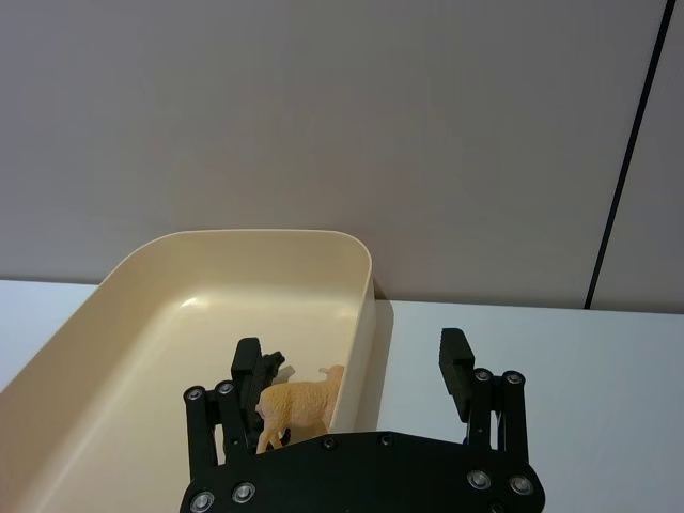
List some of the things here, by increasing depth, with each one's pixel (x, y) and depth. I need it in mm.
- orange toy sheep: [300, 404], 285 mm
- beige plastic bin: [95, 421], 359 mm

